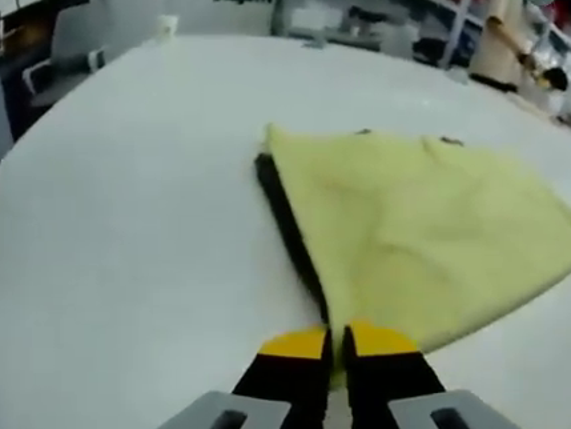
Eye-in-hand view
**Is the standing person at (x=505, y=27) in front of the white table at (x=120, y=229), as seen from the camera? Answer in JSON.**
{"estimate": false}

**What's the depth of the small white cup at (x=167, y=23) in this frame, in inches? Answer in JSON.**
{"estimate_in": 22.6}

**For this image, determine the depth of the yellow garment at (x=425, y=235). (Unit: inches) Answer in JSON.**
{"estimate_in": 6.7}

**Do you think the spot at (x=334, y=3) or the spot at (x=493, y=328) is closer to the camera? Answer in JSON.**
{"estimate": "spot at (x=493, y=328)"}

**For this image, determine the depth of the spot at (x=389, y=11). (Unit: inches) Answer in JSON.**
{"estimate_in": 85.2}

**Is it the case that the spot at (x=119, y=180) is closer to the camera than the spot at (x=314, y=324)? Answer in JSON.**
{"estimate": false}

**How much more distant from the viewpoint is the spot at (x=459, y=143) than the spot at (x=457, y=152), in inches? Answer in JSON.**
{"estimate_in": 2.0}

